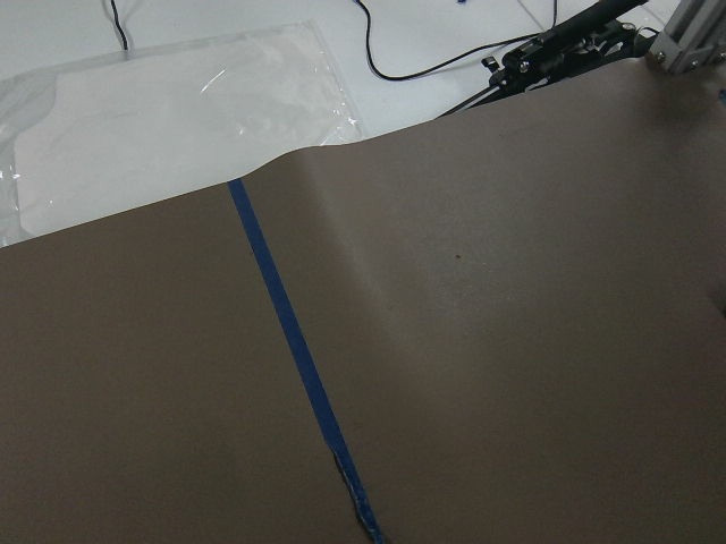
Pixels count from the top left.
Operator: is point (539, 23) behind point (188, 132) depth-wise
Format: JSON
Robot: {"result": true}
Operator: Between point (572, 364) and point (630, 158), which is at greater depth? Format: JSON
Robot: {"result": "point (630, 158)"}
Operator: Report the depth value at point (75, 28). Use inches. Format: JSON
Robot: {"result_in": 23.4}
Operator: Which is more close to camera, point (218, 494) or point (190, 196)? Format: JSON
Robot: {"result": "point (218, 494)"}
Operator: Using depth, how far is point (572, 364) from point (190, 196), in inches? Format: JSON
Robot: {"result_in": 10.9}
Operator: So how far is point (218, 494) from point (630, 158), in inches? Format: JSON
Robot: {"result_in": 14.5}
